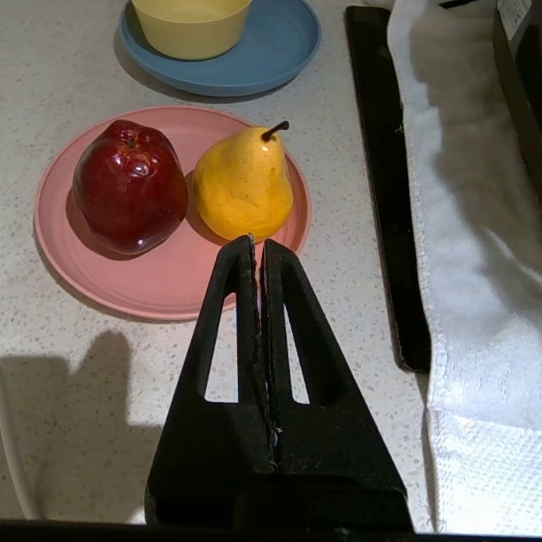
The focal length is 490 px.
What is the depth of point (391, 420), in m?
0.303
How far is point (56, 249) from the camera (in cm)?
33.0
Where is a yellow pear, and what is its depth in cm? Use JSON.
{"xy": [241, 178], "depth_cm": 30.8}
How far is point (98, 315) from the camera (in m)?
0.326
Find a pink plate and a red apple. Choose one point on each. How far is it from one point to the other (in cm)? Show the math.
Pink plate: pixel (150, 284), depth: about 33.4 cm
Red apple: pixel (130, 193), depth: about 28.9 cm
Difference across the image: about 5.5 cm
Depth difference = 33.4 - 28.9 = 4.5 cm
Distance = sqrt(difference across the image^2 + depth difference^2) = sqrt(5.5^2 + 4.5^2) = 7.1 cm
